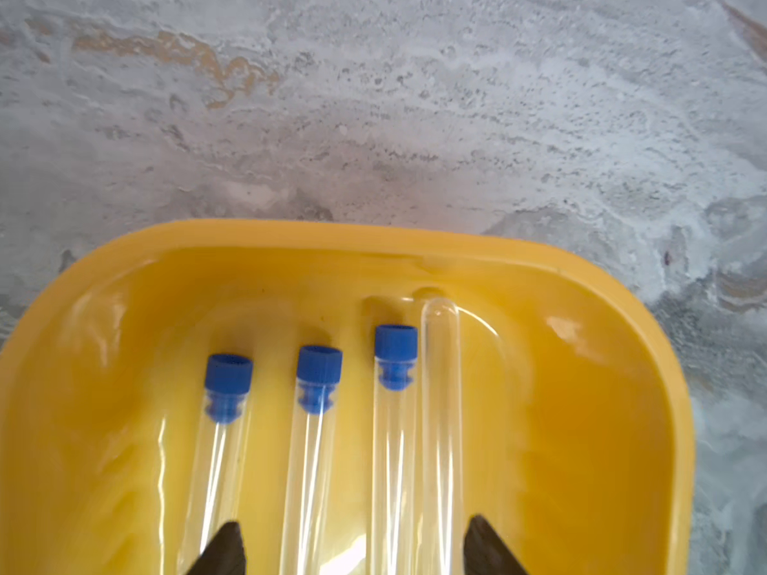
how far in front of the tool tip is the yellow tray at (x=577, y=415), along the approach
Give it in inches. 1.7 inches
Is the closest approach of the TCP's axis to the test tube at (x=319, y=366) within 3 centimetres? yep
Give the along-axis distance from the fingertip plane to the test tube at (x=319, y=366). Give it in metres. 0.058 metres
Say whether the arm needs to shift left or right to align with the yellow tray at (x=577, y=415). right
